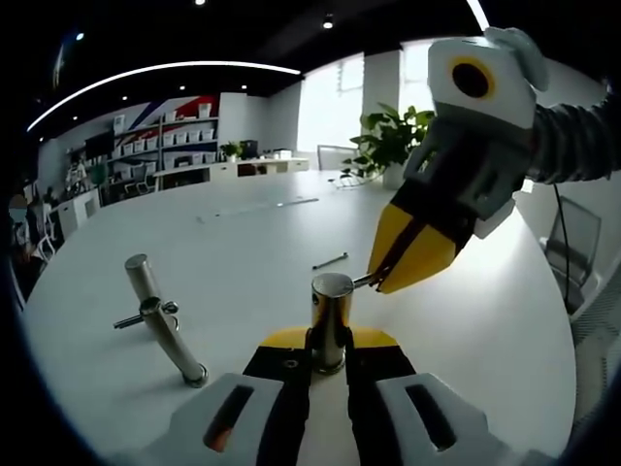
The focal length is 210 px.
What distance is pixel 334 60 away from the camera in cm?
282.2

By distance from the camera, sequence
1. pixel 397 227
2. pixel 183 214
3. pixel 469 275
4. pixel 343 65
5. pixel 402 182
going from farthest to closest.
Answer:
pixel 343 65, pixel 402 182, pixel 183 214, pixel 469 275, pixel 397 227

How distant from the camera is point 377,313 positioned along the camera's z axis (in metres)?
0.163

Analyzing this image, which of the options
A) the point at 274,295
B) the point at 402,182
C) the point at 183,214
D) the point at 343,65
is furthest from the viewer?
the point at 343,65

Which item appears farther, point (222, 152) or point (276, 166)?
point (276, 166)

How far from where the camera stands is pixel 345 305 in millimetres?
91

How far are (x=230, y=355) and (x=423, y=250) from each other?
0.139 m

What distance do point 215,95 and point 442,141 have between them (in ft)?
19.547

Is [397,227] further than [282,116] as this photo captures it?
No

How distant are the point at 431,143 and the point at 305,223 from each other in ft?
0.864

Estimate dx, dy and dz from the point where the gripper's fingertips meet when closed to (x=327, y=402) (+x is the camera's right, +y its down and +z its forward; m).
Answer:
(-0.001, 0.036, -0.025)

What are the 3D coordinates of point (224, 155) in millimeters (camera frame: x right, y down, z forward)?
(-1580, -1309, 2834)

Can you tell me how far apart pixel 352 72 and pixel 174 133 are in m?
4.109

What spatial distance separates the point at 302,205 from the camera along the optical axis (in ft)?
1.530

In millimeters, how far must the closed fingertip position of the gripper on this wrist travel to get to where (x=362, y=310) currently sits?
59

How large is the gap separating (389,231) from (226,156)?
337.4cm

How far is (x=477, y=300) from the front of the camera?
6.68 inches

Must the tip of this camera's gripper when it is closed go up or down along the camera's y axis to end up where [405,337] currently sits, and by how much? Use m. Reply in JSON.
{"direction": "down", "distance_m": 0.018}

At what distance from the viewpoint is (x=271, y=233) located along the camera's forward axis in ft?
1.017

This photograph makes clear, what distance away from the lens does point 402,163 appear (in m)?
0.677

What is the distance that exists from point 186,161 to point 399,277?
17.085ft

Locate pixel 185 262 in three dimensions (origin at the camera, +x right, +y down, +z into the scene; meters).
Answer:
(-0.171, 0.031, 0.213)

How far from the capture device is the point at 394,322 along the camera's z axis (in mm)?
152

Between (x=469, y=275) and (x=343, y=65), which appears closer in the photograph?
(x=469, y=275)

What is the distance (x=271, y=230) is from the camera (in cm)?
31.9

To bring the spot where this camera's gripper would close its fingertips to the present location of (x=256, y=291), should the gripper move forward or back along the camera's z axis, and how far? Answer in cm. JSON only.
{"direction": "forward", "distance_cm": 6.6}

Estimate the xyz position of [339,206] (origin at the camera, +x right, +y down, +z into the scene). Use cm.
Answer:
(3.6, -7.3, 47.5)
